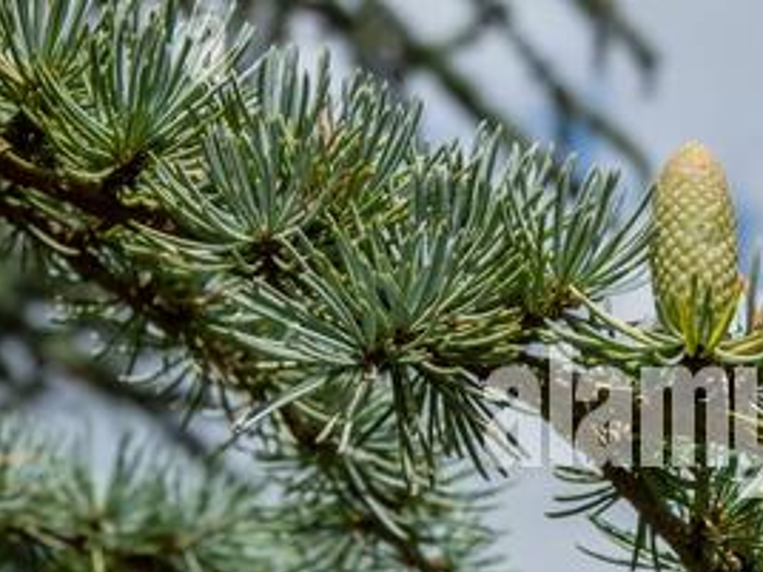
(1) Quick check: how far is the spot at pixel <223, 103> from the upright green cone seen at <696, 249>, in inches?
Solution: My estimate is 4 in.
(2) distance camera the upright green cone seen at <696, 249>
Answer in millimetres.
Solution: It's 436 mm away.
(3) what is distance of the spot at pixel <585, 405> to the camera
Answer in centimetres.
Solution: Close to 44 cm.
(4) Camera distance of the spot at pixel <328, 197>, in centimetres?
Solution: Roughly 45 cm from the viewpoint.
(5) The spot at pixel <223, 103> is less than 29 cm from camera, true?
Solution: nope
